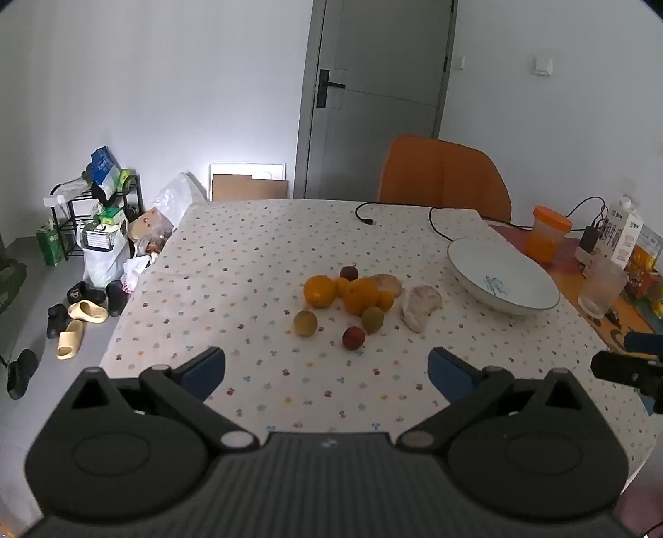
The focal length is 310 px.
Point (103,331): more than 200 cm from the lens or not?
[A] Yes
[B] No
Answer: B
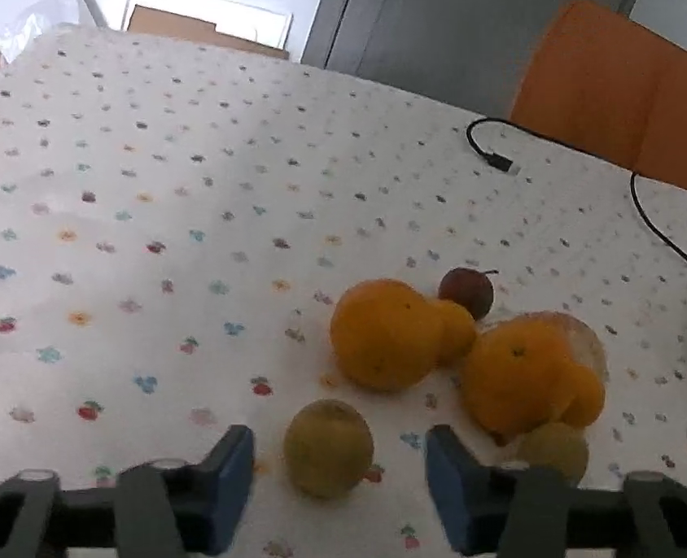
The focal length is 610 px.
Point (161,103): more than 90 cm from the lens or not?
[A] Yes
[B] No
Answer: B
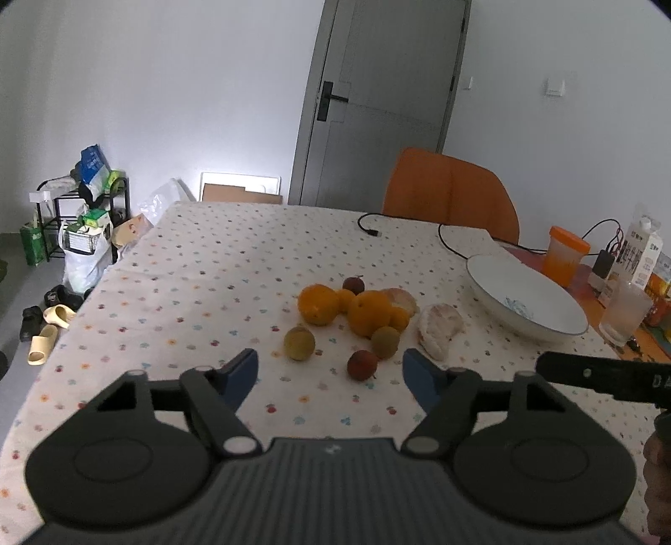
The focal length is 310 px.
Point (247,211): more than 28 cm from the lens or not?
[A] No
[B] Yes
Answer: B
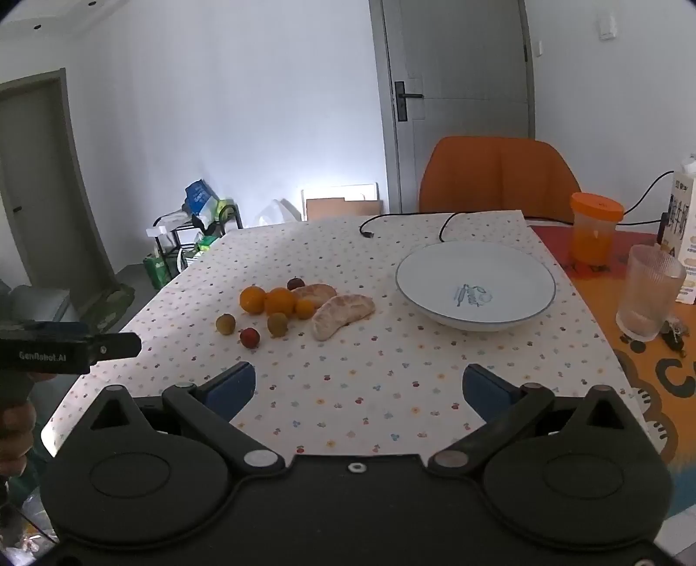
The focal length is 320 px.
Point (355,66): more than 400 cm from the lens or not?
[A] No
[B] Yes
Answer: A
